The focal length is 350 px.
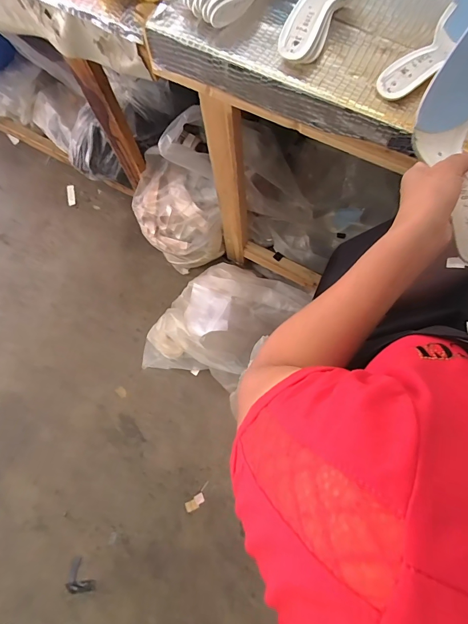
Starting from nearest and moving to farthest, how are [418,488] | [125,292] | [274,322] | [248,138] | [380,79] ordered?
1. [418,488]
2. [380,79]
3. [248,138]
4. [274,322]
5. [125,292]

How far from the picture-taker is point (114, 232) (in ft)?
4.297

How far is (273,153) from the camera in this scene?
968mm

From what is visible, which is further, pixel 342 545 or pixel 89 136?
pixel 89 136

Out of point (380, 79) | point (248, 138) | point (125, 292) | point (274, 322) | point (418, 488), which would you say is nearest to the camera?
point (418, 488)

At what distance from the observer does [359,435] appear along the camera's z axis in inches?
5.81

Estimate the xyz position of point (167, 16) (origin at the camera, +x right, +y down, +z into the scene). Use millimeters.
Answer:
(-104, -467, 539)

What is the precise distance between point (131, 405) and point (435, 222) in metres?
1.016

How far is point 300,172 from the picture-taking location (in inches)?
43.78

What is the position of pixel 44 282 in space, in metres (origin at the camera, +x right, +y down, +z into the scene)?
(-0.657, -0.106, 1.239)

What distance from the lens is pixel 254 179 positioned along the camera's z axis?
0.972 meters

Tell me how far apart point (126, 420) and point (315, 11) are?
1.085 meters

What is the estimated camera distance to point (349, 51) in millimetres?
510

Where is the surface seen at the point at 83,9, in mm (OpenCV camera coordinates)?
(-254, -511, 580)

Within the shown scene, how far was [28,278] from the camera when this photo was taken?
1245 millimetres

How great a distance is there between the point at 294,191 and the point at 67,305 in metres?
0.838

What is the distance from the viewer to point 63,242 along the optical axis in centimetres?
128.5

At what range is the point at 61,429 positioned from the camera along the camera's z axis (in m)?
1.103

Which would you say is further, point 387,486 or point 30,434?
point 30,434

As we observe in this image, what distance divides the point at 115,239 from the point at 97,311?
11.22 inches

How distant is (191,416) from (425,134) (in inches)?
37.85

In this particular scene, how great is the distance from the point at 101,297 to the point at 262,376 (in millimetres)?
1001
